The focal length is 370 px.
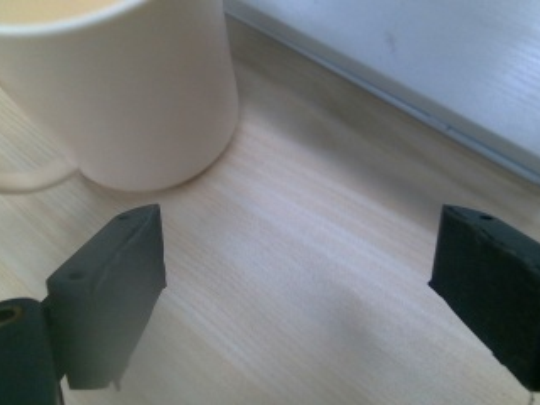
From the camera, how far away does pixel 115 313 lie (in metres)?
0.072

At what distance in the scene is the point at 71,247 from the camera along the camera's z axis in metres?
0.157

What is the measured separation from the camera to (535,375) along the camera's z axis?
0.226 ft

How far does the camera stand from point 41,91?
10.4 centimetres

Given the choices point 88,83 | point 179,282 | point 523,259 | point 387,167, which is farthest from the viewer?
point 387,167

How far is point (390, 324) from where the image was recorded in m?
0.144

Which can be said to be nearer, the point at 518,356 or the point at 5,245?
the point at 518,356

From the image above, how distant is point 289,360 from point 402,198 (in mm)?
85

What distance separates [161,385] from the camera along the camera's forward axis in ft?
0.445

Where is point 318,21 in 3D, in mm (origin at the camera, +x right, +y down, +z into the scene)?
(25, -93, 187)

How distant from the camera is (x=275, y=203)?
0.541ft

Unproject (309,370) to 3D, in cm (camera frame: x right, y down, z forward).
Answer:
(1.5, 6.3, 13.8)

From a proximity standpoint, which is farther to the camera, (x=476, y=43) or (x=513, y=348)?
(x=476, y=43)

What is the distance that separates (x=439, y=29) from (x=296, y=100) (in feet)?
0.264

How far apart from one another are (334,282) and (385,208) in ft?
0.135

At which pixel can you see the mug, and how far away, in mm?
(118, 93), 108 mm

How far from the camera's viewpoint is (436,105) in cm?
16.7
